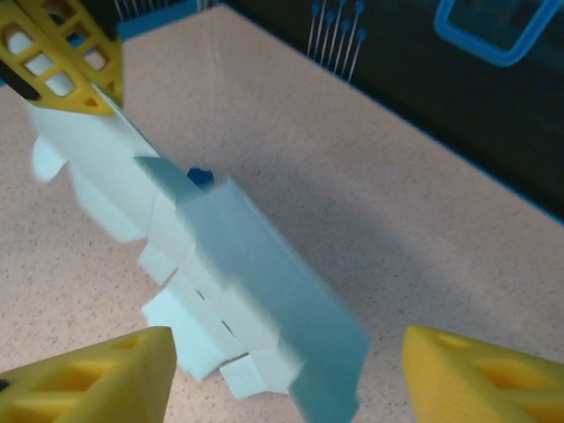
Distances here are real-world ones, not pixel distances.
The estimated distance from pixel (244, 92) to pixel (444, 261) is 43 cm.
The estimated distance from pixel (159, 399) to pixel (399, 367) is 35 cm.
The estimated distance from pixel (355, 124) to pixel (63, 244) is 47 cm.
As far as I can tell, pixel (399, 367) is 38 cm from the camera.
